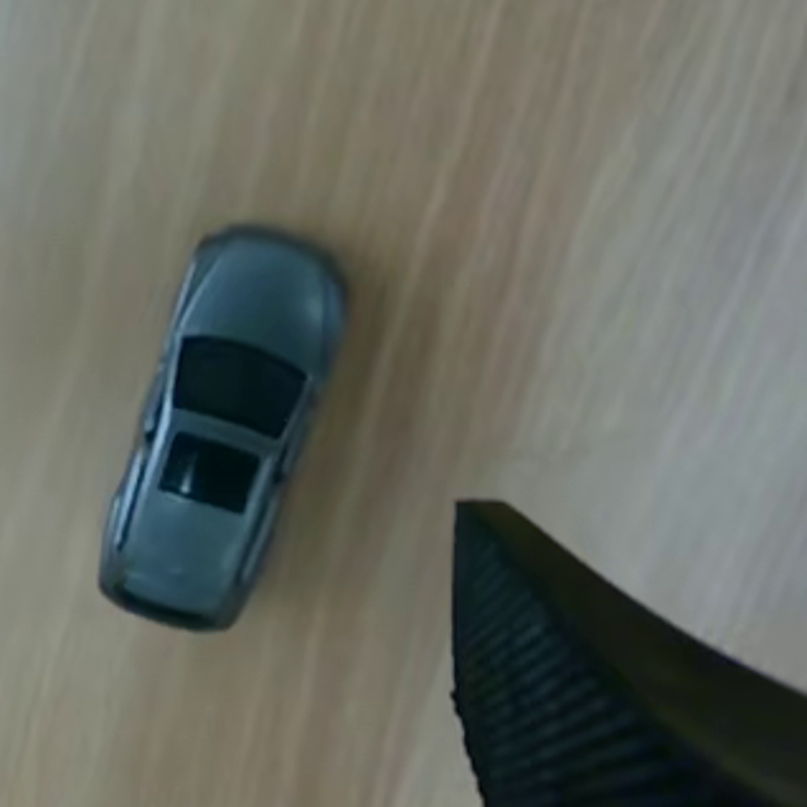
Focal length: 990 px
Q: Width of the car please. (Unit: m)
A: To fit around the car, the fingers should spread 0.026 m.
Q: Depth reading at the car, in m?
A: The car appears at a camera distance of 0.156 m.
Q: How long is the car, measured along its longest visible side, in m?
A: The longest measurement of the car is around 0.067 m.
